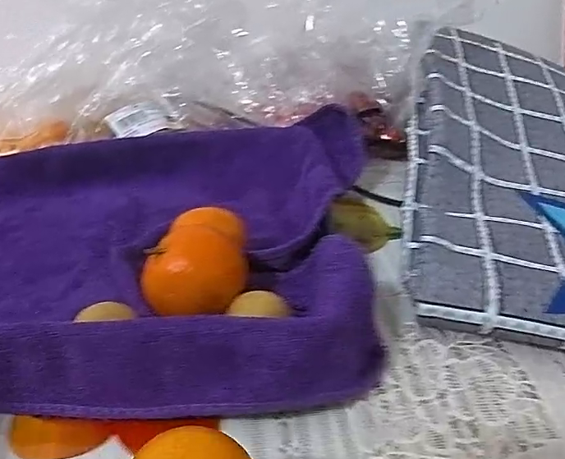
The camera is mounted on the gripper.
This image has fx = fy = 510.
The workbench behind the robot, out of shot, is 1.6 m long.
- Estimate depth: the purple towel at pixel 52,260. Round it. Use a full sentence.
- The camera depth at the purple towel at pixel 52,260 is 26 cm.
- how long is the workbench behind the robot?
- The workbench is 1.6 m long.
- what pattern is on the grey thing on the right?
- white grid lines
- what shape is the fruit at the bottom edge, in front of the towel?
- It looks round.
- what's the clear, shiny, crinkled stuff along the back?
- It's clear plastic wrapping.
